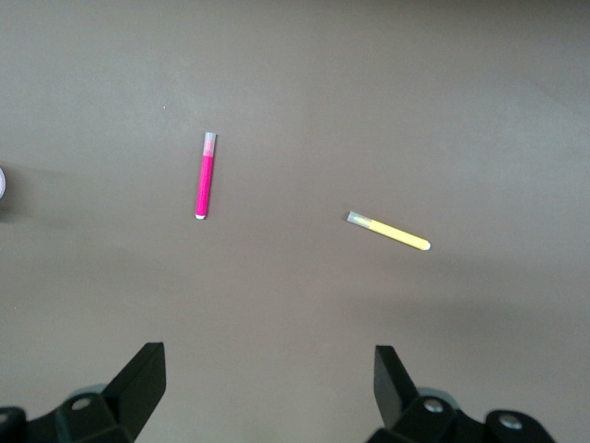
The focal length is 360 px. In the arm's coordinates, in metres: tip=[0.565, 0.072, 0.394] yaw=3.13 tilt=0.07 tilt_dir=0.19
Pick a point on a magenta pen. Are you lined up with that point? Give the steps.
Magenta pen: at (205, 175)
Where the gripper would land: (306, 227)
Error right in the picture ≈ -0.156 m
Error up in the picture ≈ 0.082 m
Picture right, in the arm's axes = (cos(yaw), sin(yaw)) = (cos(3.13), sin(3.13)) = (-1.000, 0.012)
Picture up, in the arm's axes = (-sin(yaw), cos(yaw)) = (-0.012, -1.000)
Move = error right · picture right + error up · picture up = -0.156 · (-1.000, 0.012) + 0.082 · (-0.012, -1.000) = (0.155, -0.084) m
Target = tip + move = (0.565, 0.072) + (0.155, -0.084) = (0.720, -0.012) m
Length of the move = √(0.155² + (-0.084)²) = 0.176 m
Lined up (within 0.02 m)? 0.176 ≥ 0.02, so no
